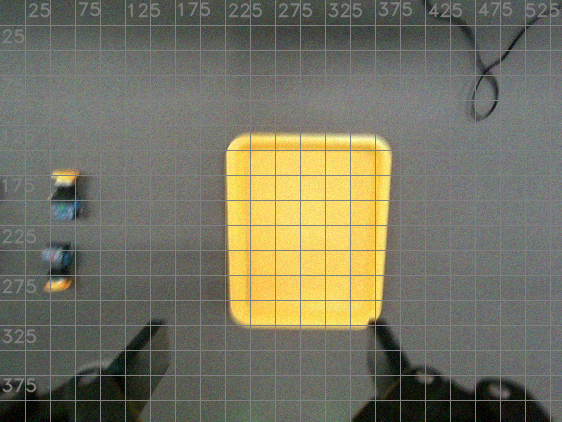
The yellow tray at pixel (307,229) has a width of 26.9 cm.
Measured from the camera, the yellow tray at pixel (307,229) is 59.5 cm away.
